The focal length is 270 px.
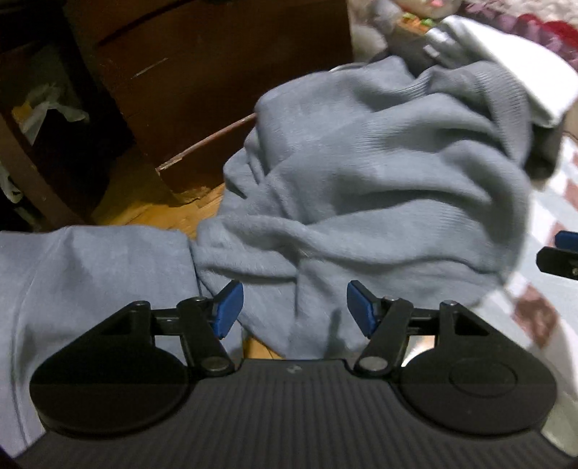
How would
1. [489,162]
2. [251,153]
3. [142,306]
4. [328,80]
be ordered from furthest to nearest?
[251,153] > [328,80] > [489,162] > [142,306]

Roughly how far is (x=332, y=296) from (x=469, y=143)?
17.6cm

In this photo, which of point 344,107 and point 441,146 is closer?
point 441,146

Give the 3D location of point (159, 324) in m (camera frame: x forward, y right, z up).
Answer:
(0.084, -0.048, -0.036)

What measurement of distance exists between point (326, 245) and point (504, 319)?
0.700 ft

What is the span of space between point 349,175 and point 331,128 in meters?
0.062

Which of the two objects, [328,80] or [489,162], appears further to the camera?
[328,80]

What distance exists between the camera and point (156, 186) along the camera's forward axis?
435mm

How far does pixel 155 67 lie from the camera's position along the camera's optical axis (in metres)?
0.239

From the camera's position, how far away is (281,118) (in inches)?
9.62

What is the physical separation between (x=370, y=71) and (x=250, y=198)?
0.176 m

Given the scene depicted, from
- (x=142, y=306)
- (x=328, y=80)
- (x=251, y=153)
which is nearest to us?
(x=142, y=306)

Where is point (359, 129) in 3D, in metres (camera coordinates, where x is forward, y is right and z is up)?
(0.195, 0.052, 0.072)

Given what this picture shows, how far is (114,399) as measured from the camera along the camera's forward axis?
0.131ft

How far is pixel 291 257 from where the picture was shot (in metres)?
0.214

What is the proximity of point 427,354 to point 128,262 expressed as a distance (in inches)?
8.29

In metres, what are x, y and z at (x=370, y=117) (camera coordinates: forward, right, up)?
(0.198, 0.062, 0.084)

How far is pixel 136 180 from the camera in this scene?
1.520 feet

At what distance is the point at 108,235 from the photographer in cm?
19.0

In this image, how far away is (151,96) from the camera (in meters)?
0.260

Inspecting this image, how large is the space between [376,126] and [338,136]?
0.103 feet

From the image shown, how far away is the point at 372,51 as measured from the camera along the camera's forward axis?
1.196ft

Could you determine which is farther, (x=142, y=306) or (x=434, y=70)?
(x=434, y=70)
